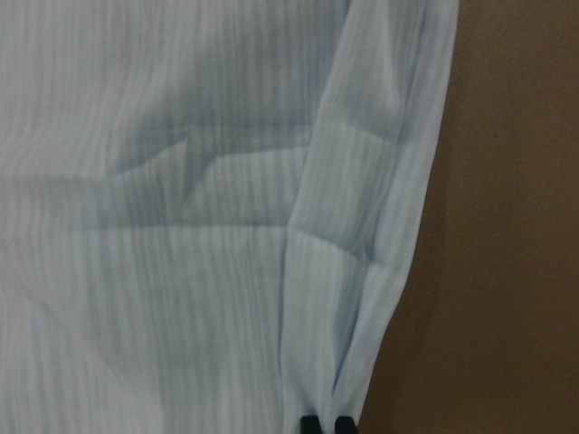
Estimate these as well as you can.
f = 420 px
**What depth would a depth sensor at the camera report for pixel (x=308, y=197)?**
That's 15.3 cm.

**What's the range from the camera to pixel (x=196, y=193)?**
Looks like 15.7 cm.

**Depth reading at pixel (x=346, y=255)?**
Close to 14.9 cm.

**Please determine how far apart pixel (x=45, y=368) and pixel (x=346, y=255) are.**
roughly 11.9 cm

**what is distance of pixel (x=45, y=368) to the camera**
Somewhere near 15.5 cm.

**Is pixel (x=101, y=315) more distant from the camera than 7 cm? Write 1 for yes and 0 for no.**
1

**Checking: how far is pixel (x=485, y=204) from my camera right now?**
15.7 cm or so.

